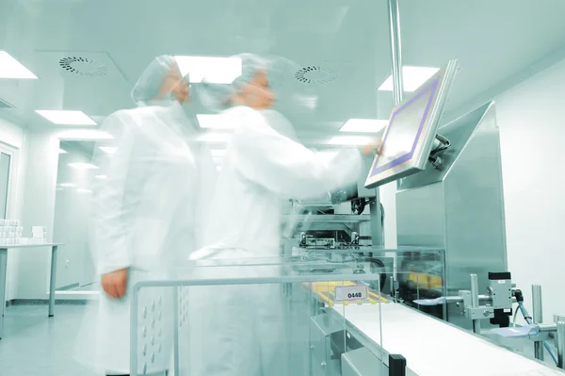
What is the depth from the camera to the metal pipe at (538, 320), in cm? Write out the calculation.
Opposite edges: (536, 284), (538, 359)
Physical size across the view ≈ 17.6 cm
Apparent size = sqrt((538 - 536)^2 + (359 - 284)^2) = 75 px
Focal length ≈ 360 px
Depth = focal length * physical size / apparent size = 360 * 17.6 / 75 = 84.5 cm
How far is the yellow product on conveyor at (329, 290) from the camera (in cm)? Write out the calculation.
Opposite edges: (303, 283), (388, 301)
Physical size across the view ≈ 14.9 cm
Apparent size = sqrt((388 - 303)^2 + (301 - 283)^2) = 87 px
Depth = focal length * physical size / apparent size = 360 * 14.9 / 87 = 61.7 cm
